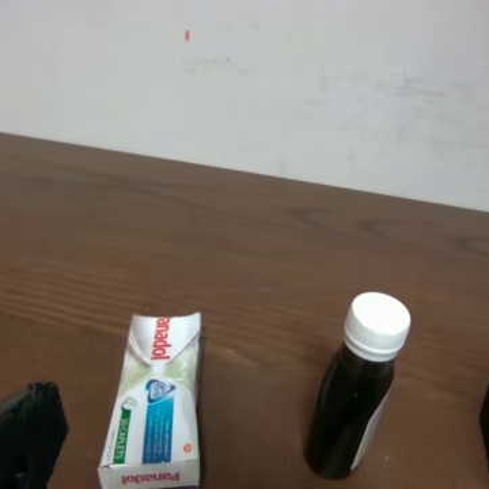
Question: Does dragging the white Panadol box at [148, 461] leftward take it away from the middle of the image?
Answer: Yes

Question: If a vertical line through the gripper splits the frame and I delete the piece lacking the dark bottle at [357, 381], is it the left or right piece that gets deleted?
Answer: Left

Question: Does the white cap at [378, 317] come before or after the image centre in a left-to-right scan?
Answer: After

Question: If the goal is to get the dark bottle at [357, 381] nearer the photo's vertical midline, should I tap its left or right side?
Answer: Right

